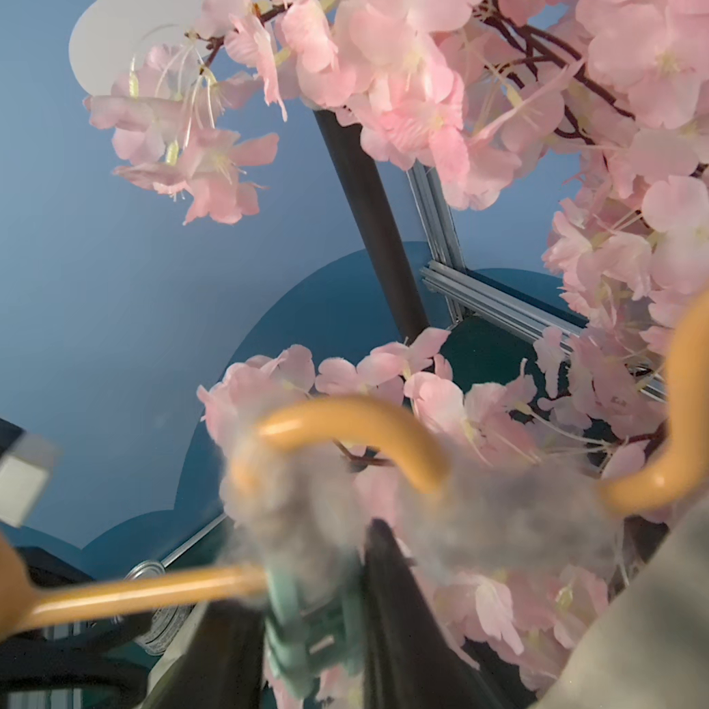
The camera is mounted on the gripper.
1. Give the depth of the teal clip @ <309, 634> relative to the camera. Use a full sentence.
Judging by eye, the teal clip @ <309, 634> is 3.0 inches from the camera.
